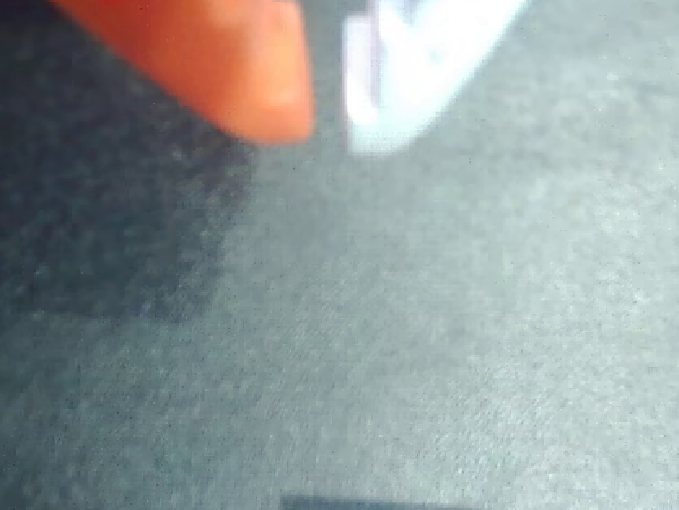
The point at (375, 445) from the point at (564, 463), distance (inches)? Around 1.0 inches.
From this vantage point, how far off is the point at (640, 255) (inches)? Around 5.7 inches.
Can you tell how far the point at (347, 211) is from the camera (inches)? Around 5.6 inches.
